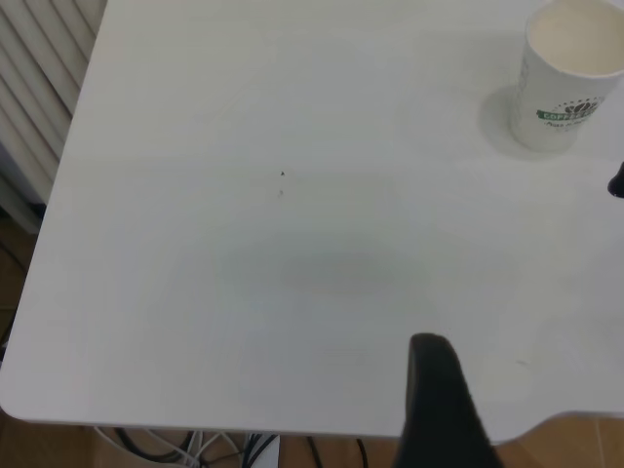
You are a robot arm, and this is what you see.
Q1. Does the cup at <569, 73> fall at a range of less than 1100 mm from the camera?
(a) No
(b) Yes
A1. b

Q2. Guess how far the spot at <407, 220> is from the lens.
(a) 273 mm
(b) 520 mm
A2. b

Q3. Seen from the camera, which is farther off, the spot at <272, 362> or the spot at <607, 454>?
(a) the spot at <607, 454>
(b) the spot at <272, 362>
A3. a

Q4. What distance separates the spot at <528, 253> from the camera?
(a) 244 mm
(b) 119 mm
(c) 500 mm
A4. c

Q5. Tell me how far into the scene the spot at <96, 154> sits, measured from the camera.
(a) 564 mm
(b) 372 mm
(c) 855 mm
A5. a

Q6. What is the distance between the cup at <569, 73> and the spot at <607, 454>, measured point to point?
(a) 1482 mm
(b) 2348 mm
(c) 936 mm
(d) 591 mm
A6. c

